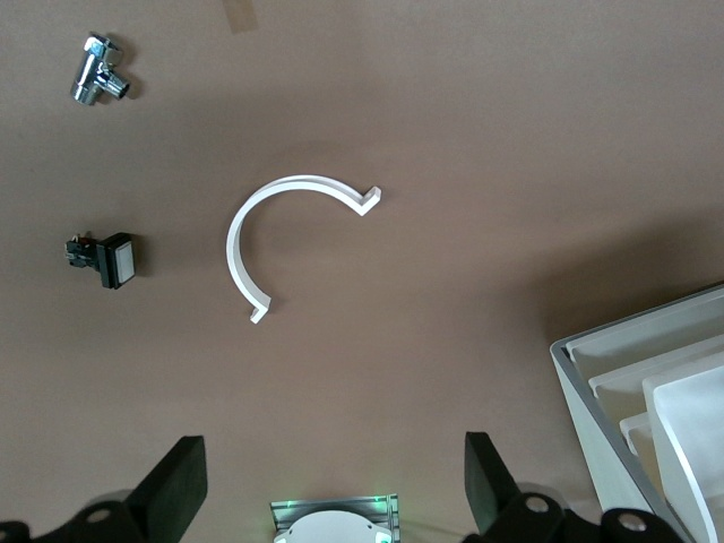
From this vantage point, how far off is point (284, 427) in m? Answer: 0.584 metres
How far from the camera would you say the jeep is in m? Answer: I can't spot any jeep.
Compute the depth of point (85, 333) in camera coordinates. [m] Answer: 0.505 metres
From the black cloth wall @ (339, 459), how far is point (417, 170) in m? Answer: This image doesn't seem to have a black cloth wall in it.
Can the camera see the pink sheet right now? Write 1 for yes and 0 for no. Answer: 0
